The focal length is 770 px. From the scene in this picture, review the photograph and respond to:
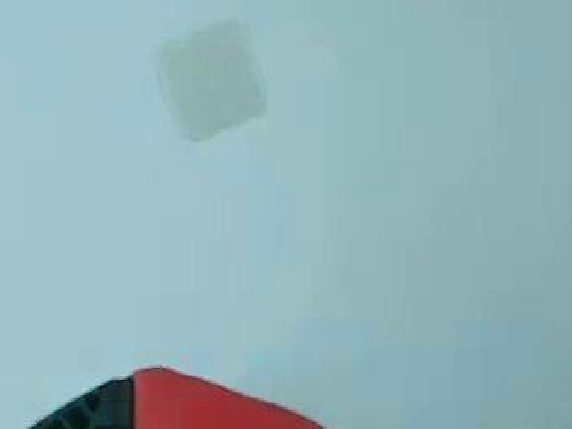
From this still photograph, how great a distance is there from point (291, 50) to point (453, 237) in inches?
6.79

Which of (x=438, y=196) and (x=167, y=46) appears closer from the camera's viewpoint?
(x=167, y=46)

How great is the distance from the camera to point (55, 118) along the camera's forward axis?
45.1cm

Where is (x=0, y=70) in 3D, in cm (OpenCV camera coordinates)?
(-16.5, -8.4, 43.7)

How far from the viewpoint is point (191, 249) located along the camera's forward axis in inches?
19.27

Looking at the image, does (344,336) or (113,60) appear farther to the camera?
(344,336)

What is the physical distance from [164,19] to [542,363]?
1.201ft

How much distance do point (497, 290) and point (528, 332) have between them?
0.043m

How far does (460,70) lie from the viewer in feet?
1.744

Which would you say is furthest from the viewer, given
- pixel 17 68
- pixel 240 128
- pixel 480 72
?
pixel 480 72

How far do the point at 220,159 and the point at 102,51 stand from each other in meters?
0.097

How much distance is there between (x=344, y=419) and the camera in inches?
21.28

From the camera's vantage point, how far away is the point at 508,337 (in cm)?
57.5

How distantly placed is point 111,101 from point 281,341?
19.4 centimetres

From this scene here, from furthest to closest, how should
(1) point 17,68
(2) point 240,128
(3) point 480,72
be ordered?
(3) point 480,72, (2) point 240,128, (1) point 17,68

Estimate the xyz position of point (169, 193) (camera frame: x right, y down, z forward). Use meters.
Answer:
(-0.073, -0.014, 0.480)

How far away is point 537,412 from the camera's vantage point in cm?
59.2

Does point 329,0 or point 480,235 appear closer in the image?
point 329,0

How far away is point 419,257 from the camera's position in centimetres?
54.3

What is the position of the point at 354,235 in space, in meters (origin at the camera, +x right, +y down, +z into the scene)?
(0.046, 0.015, 0.525)

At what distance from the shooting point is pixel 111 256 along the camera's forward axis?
18.82 inches

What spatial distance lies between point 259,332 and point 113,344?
0.322 ft

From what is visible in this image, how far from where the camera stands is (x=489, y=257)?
0.561 m
